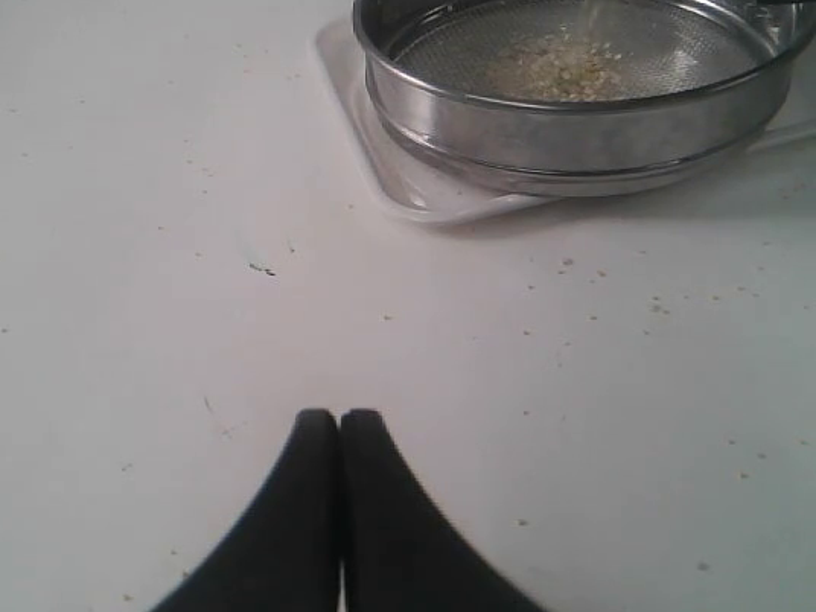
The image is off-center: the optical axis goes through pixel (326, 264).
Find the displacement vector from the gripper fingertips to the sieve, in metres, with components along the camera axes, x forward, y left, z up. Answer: (0.320, -0.082, 0.170)
